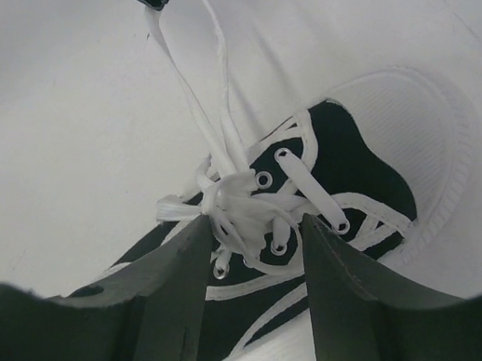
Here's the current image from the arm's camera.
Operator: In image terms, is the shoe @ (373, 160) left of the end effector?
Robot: nope
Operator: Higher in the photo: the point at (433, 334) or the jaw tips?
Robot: the jaw tips
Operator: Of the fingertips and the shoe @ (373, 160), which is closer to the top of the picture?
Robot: the shoe @ (373, 160)
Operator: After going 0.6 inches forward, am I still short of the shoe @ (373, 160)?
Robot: yep
